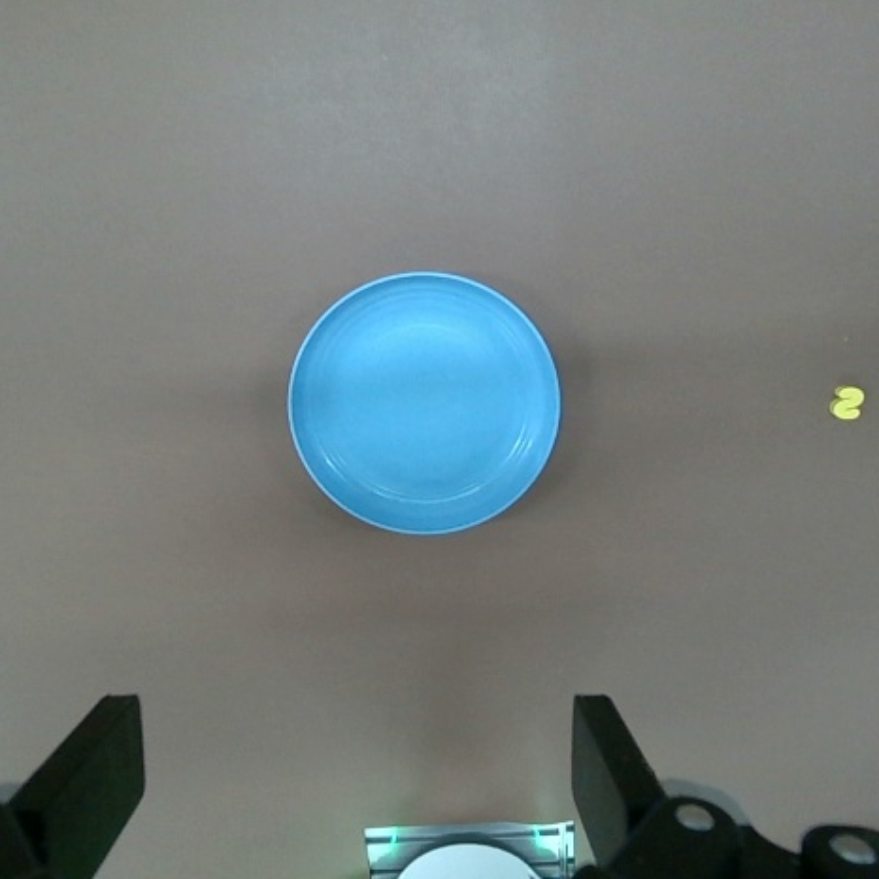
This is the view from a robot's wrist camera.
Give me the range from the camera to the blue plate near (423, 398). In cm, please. 54.7 cm
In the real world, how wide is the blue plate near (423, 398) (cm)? 19.5 cm
